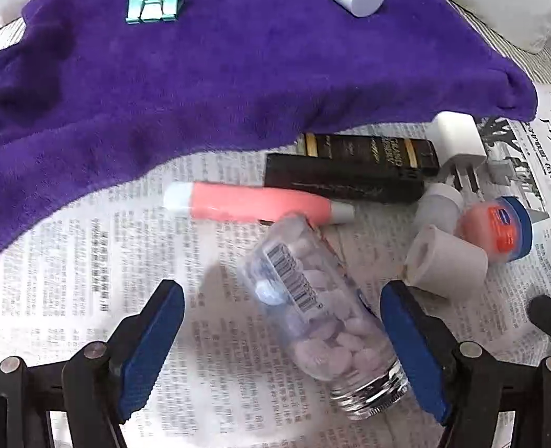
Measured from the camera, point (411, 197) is 0.147 m away.
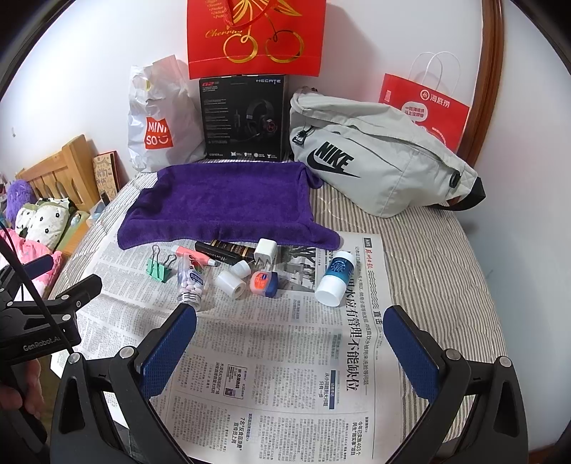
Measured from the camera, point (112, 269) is 0.296 m away.
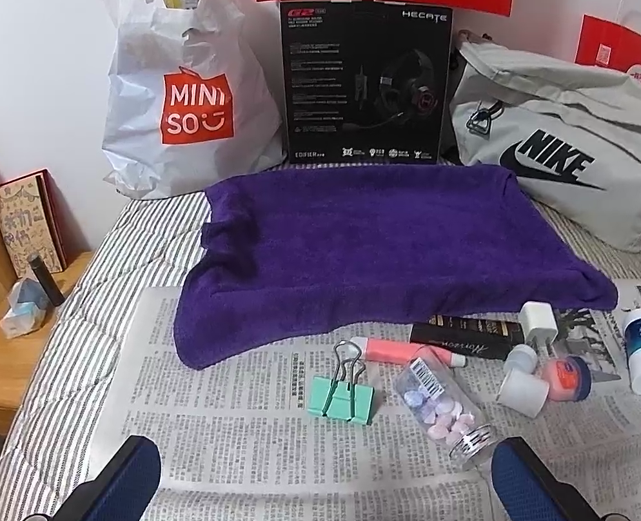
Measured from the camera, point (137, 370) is 0.285 m away.
